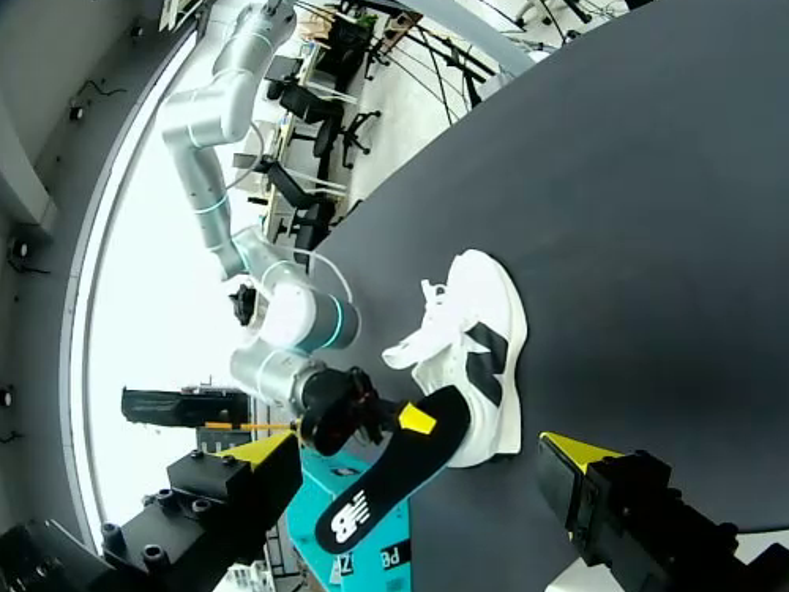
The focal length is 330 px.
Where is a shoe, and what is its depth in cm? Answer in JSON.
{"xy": [466, 344], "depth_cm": 39.3}
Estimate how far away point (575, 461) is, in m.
0.073
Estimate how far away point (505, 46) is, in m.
0.724
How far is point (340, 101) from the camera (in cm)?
365.1
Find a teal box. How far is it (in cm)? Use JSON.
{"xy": [368, 577], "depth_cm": 48.6}
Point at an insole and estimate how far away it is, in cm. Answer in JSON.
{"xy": [417, 453], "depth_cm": 34.8}
